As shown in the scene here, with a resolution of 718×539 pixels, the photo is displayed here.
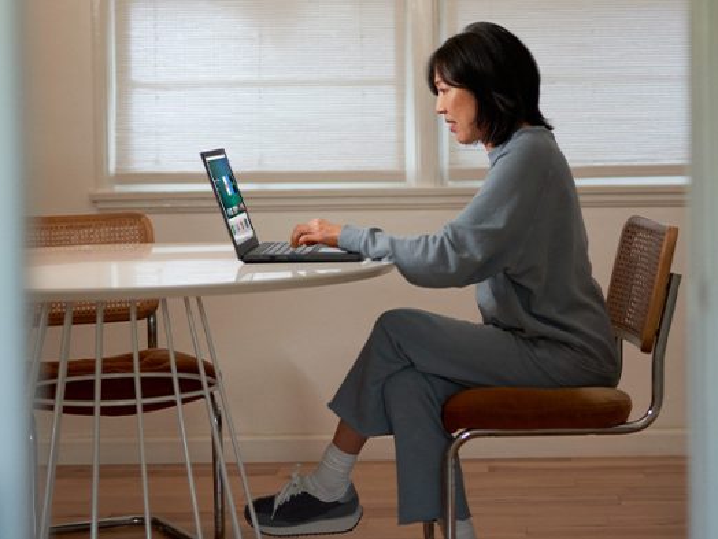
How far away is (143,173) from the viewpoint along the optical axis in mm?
4190

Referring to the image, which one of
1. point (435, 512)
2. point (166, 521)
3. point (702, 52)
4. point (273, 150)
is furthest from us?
point (273, 150)

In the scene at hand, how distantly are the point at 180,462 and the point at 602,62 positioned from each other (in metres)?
1.65

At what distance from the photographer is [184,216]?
13.7 feet

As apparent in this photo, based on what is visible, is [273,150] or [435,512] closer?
[435,512]

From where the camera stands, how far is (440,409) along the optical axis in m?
2.65

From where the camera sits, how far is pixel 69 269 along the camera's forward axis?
8.71ft

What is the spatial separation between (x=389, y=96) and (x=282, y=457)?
1.06m

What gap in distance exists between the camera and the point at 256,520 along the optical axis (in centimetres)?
281

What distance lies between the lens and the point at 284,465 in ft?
13.7

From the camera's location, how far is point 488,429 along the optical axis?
2.56 meters

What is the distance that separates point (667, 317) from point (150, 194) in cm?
193

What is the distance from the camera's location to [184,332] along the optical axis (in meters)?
4.23

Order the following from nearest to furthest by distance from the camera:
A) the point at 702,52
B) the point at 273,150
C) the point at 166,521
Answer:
1. the point at 702,52
2. the point at 166,521
3. the point at 273,150

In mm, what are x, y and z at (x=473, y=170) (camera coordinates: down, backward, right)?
(-278, -4156, 323)

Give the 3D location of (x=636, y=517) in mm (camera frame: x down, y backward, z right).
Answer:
(590, -3479, 659)

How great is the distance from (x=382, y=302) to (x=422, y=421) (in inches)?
61.6

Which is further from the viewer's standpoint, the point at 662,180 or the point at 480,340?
the point at 662,180

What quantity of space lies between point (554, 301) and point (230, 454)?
166 cm

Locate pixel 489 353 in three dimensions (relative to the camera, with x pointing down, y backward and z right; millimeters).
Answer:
(151, -2666, 237)

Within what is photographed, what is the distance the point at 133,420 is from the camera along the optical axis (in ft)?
14.1

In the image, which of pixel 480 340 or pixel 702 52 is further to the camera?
pixel 480 340

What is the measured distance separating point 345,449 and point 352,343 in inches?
56.1
